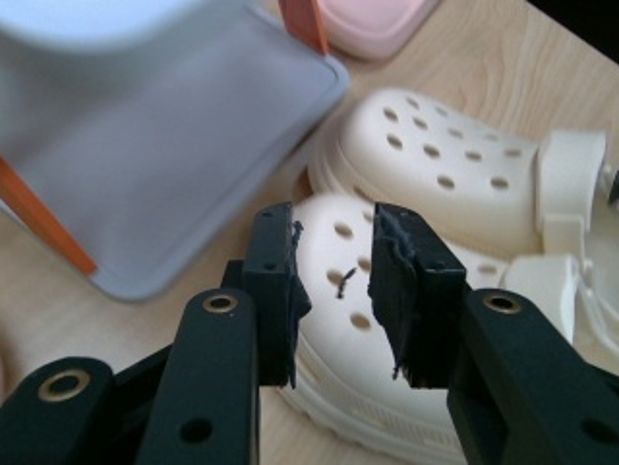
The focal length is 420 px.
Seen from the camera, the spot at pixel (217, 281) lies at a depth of 10 in.
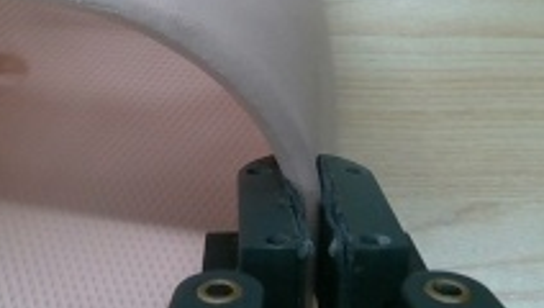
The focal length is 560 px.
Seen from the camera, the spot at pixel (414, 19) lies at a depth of 7 in.
